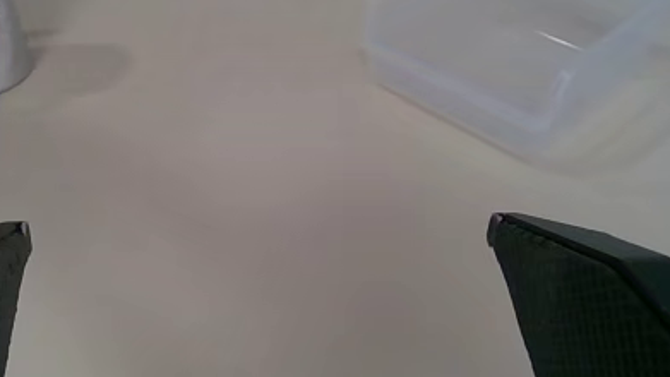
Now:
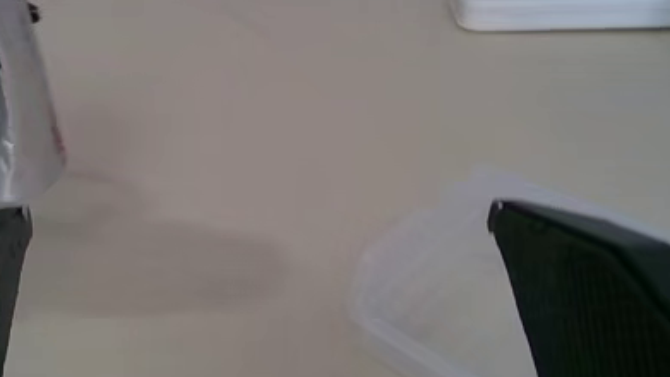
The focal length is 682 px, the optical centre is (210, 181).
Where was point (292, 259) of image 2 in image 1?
[319, 25]
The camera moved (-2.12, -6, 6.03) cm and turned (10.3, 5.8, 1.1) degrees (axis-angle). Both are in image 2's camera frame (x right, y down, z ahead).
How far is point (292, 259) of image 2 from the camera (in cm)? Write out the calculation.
Match in image 1: (319, 25)
Lens distortion: small
With the camera's turn undone = (319, 25) rotated by (-10.3, -5.8, -1.1) degrees = (245, 150)
Disparity in y = 150 − 259 = -109 px
Pixels from centre = 150 − 181 = -31 px
Depth = (focal length × move down − pixels from centre × move ahead) / disparity = (682 × (-6) − (-31) × 6.03) / (-109) = (-4092 − (-186.93)) / (-109) = -3905.07 / (-109) = 35.8 cm
